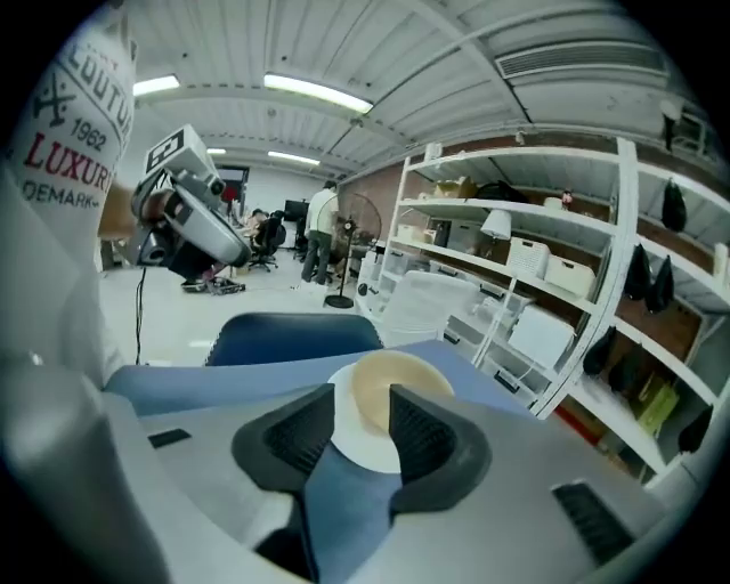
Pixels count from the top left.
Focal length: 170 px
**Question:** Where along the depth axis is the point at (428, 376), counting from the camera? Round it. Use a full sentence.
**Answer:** In camera coordinates, the point at (428, 376) has a depth of 0.2 m.

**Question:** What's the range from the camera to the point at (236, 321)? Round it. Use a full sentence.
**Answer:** The depth of the point at (236, 321) is 0.3 m.

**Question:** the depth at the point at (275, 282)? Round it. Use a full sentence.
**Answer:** The estimated depth of the point at (275, 282) from the camera is 2.6 m.

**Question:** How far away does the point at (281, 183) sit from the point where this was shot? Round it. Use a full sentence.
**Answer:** The estimated depth of the point at (281, 183) from the camera is 4.0 m.

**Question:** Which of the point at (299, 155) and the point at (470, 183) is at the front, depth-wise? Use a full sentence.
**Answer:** Depth-wise, of the point at (299, 155) and the point at (470, 183), the nearer is the point at (470, 183).

